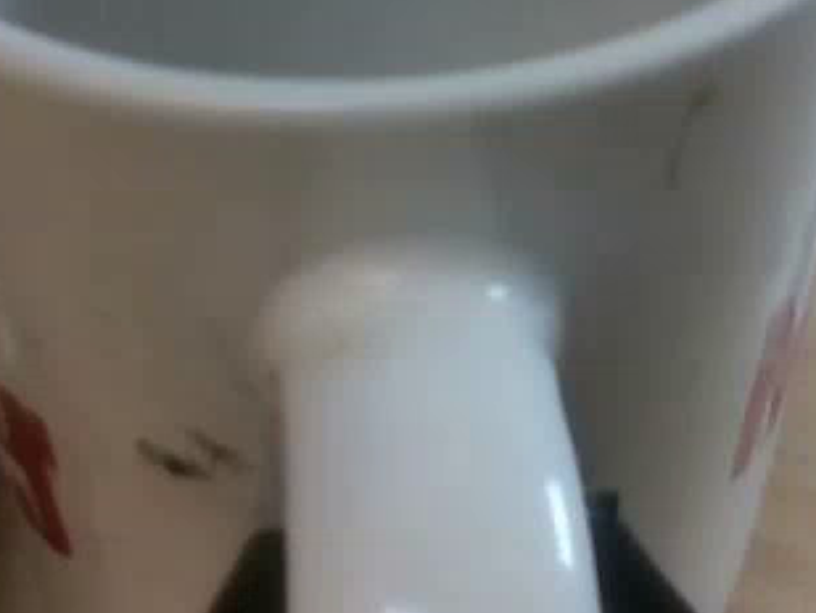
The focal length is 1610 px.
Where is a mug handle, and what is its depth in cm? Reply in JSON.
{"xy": [442, 577], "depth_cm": 8.7}
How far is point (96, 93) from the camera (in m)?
0.10
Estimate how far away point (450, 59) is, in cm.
18.2
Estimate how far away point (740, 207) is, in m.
0.12
